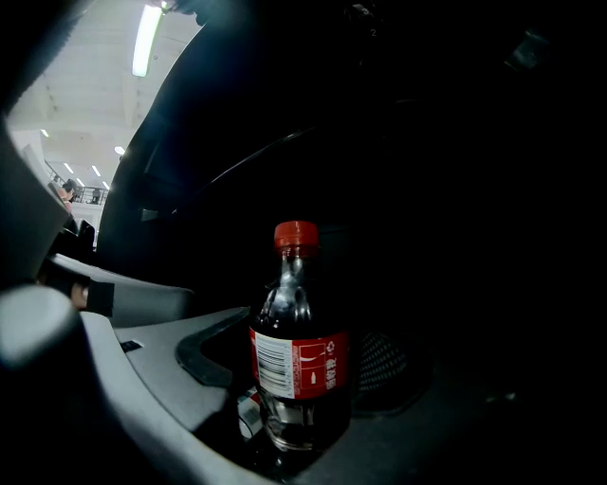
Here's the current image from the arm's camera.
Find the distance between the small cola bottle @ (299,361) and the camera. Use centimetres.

I'd estimate 5.9 centimetres.

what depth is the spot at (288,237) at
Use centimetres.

Roughly 8.7 centimetres from the viewpoint.

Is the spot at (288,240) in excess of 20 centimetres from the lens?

No.

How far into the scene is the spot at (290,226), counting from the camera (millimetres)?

It's about 89 millimetres away.

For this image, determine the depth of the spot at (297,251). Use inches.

I'd estimate 3.4 inches.

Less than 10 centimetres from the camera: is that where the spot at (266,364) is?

Yes.

